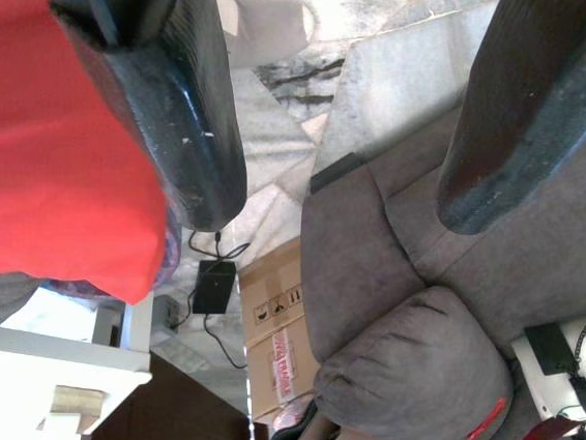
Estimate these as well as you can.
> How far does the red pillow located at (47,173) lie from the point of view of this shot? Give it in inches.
Around 11.5 inches.
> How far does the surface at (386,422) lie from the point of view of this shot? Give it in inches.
Around 25.3 inches.
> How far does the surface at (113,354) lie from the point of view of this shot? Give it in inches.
Around 34.3 inches.
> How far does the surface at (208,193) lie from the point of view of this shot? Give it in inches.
Around 3.1 inches.
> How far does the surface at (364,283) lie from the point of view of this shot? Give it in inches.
Around 28.6 inches.
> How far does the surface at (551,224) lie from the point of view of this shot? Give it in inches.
Around 23.8 inches.
